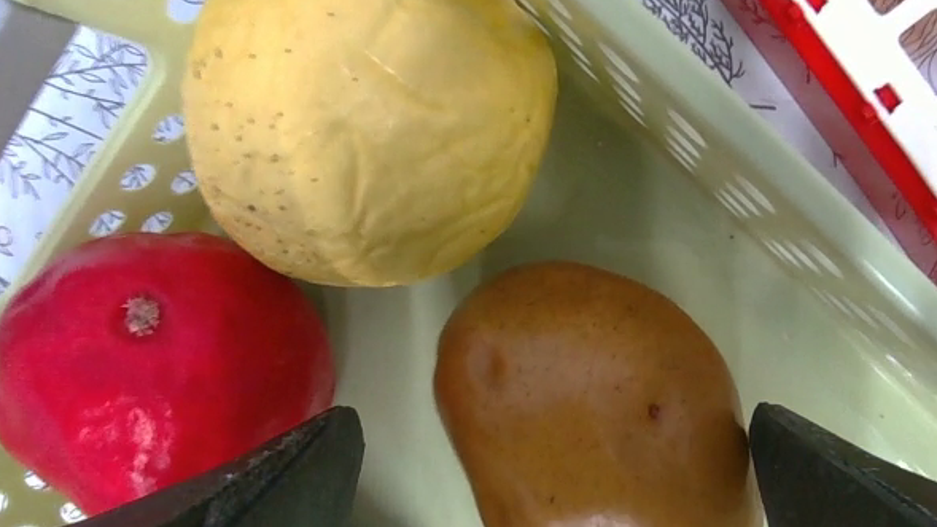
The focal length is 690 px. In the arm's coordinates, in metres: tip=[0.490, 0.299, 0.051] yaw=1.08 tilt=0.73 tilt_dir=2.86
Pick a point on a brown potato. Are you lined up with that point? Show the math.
Brown potato: at (603, 475)
Going straight down, the gripper lands at: (554, 421)
Gap right in the image ≈ 0.013 m
Gap up in the image ≈ -0.005 m
Image right, in the arm's axes = (cos(yaw), sin(yaw)) = (cos(1.08), sin(1.08)) = (0.471, 0.882)
Image up, in the arm's axes = (-sin(yaw), cos(yaw)) = (-0.882, 0.471)
Move = gap right × image right + gap up × image up = 0.013 × (0.471, 0.882) + (-0.005) × (-0.882, 0.471) = (0.011, 0.009) m
Goal = tip + move = (0.490, 0.299) + (0.011, 0.009) = (0.501, 0.308) m
Length of the move = √(0.011² + 0.009²) = 0.014 m
Lined up (within 0.02 m)? 0.014 < 0.02, so yes
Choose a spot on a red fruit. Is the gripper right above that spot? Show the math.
Red fruit: at (148, 362)
Going straight down, the gripper lands at: (554, 421)
Gap right in the image ≈ -0.076 m
Gap up in the image ≈ 0.016 m
Image right, in the arm's axes = (cos(yaw), sin(yaw)) = (cos(1.08), sin(1.08)) = (0.471, 0.882)
Image up, in the arm's axes = (-sin(yaw), cos(yaw)) = (-0.882, 0.471)
Move = gap right × image right + gap up × image up = -0.076 × (0.471, 0.882) + 0.016 × (-0.882, 0.471) = (-0.050, -0.059) m
Goal = tip + move = (0.490, 0.299) + (-0.050, -0.059) = (0.440, 0.240) m
Length of the move = √((-0.050)² + (-0.059)²) = 0.077 m
Lined up (within 0.02 m)? 0.077 ≥ 0.02, so no
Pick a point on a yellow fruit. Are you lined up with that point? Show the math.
Yellow fruit: at (365, 107)
Going straight down, the gripper lands at: (554, 421)
Gap right in the image ≈ -0.025 m
Gap up in the image ≈ 0.062 m
Image right, in the arm's axes = (cos(yaw), sin(yaw)) = (cos(1.08), sin(1.08)) = (0.471, 0.882)
Image up, in the arm's axes = (-sin(yaw), cos(yaw)) = (-0.882, 0.471)
Move = gap right × image right + gap up × image up = -0.025 × (0.471, 0.882) + 0.062 × (-0.882, 0.471) = (-0.066, 0.007) m
Goal = tip + move = (0.490, 0.299) + (-0.066, 0.007) = (0.424, 0.306) m
Length of the move = √((-0.066)² + 0.007²) = 0.066 m
Lined up (within 0.02 m)? 0.066 ≥ 0.02, so no
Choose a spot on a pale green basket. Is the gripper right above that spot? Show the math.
Pale green basket: at (832, 346)
Going straight down, the gripper lands at: (554, 421)
Gap right in the image ≈ 0.065 m
Gap up in the image ≈ 0.011 m
Image right, in the arm's axes = (cos(yaw), sin(yaw)) = (cos(1.08), sin(1.08)) = (0.471, 0.882)
Image up, in the arm's axes = (-sin(yaw), cos(yaw)) = (-0.882, 0.471)
Move = gap right × image right + gap up × image up = 0.065 × (0.471, 0.882) + 0.011 × (-0.882, 0.471) = (0.021, 0.063) m
Goal = tip + move = (0.490, 0.299) + (0.021, 0.063) = (0.511, 0.362) m
Length of the move = √(0.021² + 0.063²) = 0.066 m
Lined up (within 0.02 m)? 0.066 ≥ 0.02, so no
